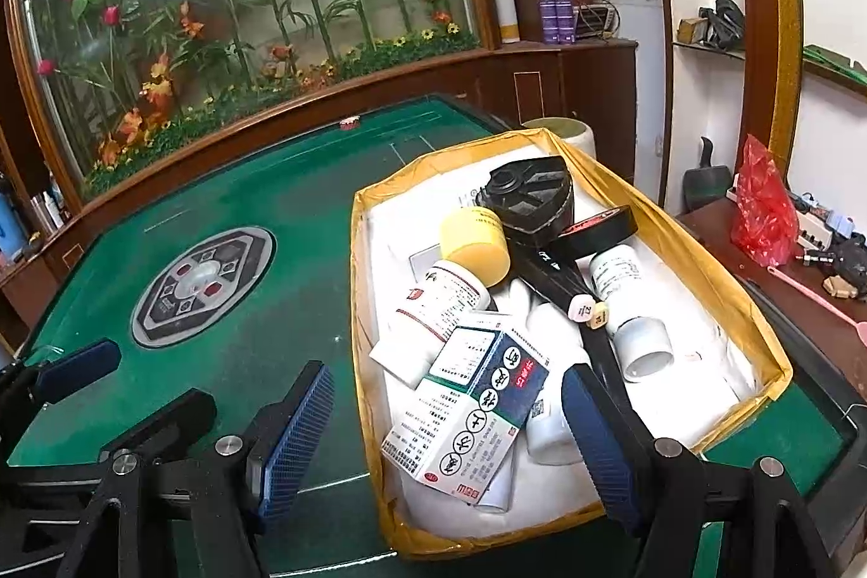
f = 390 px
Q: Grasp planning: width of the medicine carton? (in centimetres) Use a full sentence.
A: From the image, the width of the medicine carton is estimated at 4.6 cm.
